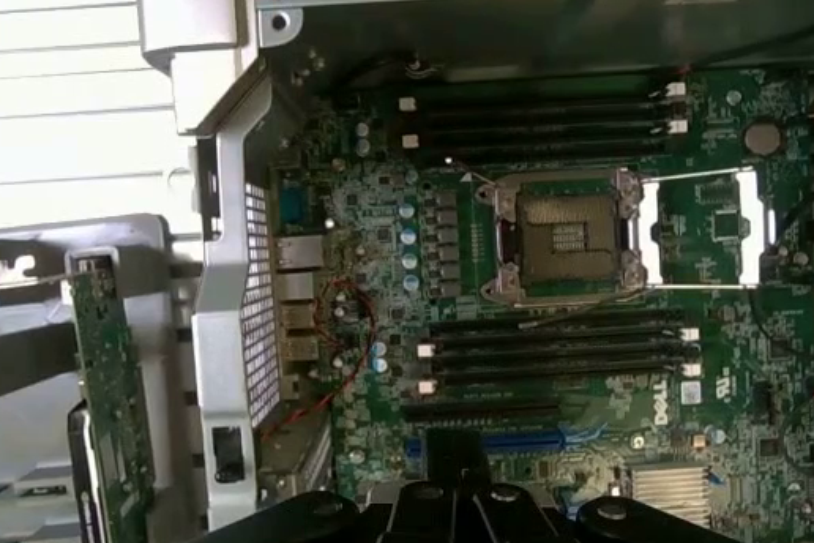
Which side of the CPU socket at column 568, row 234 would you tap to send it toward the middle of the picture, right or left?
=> right
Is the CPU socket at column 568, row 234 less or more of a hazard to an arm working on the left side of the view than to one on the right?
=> less
